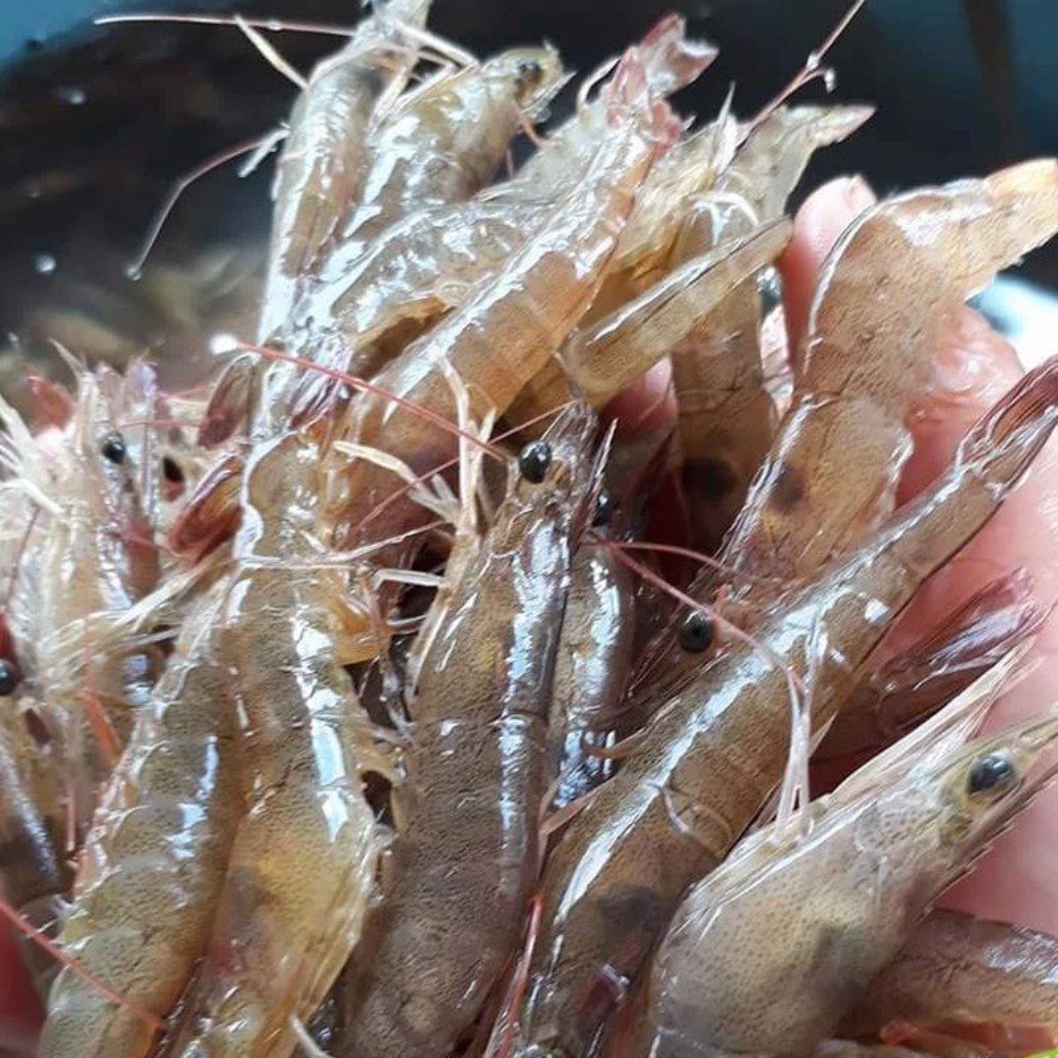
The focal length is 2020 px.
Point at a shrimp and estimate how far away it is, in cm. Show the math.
Location: (504, 318)
Opposite edges: (337, 536), (667, 111)
Apparent span = √((667 - 337)² + (536 - 111)²) = 538 px
Physical span ≈ 8.0 cm
Depth = focal length × physical span / apparent span = 2020 × 8.0 / 538 = 30.0 cm
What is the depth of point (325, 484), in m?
0.295
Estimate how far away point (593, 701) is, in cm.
28.4
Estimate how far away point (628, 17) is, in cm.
43.6
